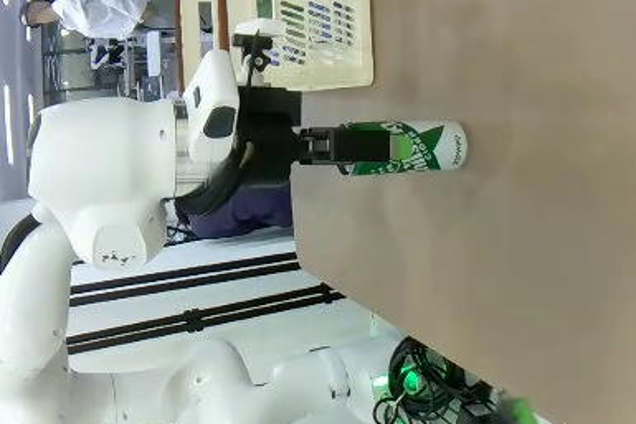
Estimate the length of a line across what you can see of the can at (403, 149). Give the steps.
Actual size ≈ 4.9 cm
Edge pixels: (403, 122), (403, 172)
Size in the image = 172 - 122 = 50 px
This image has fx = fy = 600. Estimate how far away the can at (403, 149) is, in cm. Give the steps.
Depth = focal length × actual size / size in the image = 600 × 4.9 / 50 = 58.8 cm
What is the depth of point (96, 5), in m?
3.063
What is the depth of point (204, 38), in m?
0.984
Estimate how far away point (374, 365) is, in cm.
104.8
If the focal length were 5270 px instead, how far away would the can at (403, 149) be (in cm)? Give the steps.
Depth = focal length × actual size / size in the image = 5270 × 4.9 / 50 = 516.5 cm
